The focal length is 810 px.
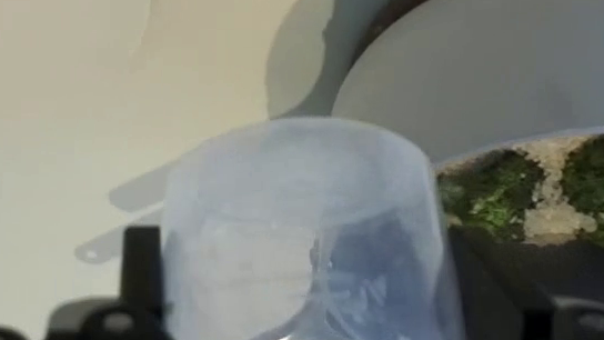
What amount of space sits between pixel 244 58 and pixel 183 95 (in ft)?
0.146

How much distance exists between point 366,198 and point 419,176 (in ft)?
0.046

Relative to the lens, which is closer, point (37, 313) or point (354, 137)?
point (354, 137)

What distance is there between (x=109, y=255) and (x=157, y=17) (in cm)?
23.5

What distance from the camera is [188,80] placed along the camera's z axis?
0.442m

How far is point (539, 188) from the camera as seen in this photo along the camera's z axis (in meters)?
0.443

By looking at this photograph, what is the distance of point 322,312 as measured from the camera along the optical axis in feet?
0.525

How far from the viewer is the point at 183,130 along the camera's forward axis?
1.558ft

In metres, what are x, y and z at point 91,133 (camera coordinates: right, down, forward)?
(-0.126, -0.022, 0.478)

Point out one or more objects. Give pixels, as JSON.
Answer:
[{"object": "colourless cup", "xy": [301, 226]}]

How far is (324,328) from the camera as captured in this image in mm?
159

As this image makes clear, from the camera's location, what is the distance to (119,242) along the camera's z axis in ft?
1.871

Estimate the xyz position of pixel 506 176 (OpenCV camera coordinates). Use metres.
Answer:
(0.100, 0.003, 0.437)

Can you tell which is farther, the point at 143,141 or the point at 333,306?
the point at 143,141

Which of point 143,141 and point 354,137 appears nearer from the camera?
point 354,137

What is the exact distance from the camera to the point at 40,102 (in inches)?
17.20

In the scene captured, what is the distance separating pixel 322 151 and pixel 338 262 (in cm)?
2.8

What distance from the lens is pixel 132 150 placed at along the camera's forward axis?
1.608 ft
